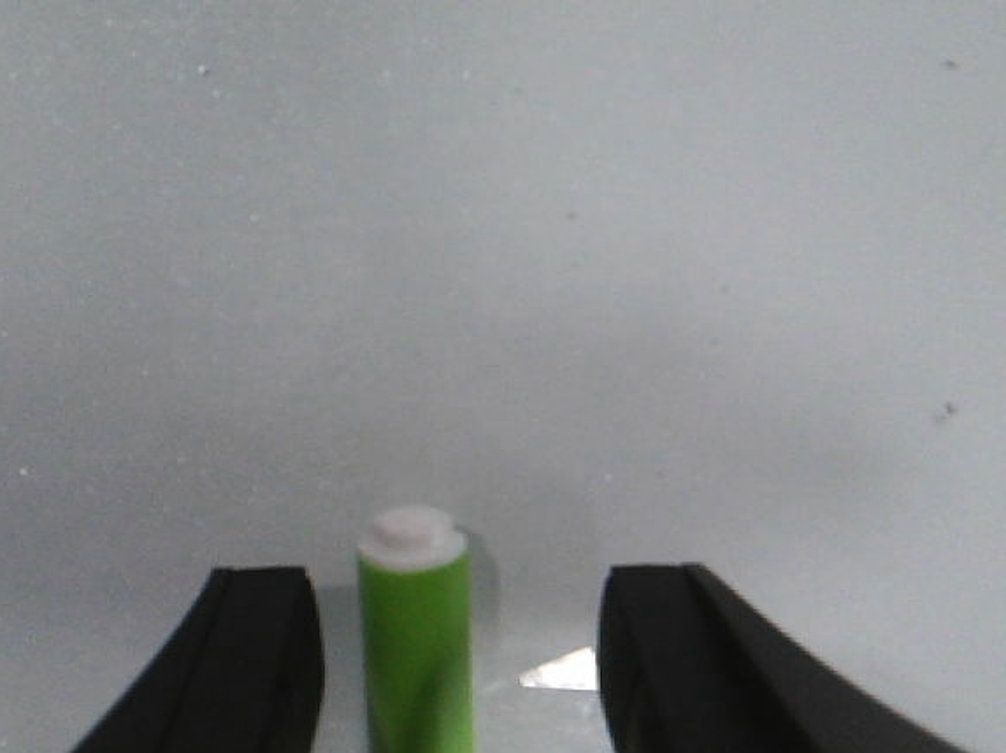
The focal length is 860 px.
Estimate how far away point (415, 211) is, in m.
0.125
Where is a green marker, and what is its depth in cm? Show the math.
Location: (415, 566)
Endpoints: (365, 675), (469, 672)
Span in the image = sqrt((469 - 365)^2 + (675 - 672)^2) = 104 px
True span: about 1.5 cm
Distance from the camera = focal length * true span / span in the image = 860 * 1.5 / 104 = 12.4 cm
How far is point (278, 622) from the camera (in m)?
0.098
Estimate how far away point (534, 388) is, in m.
0.129
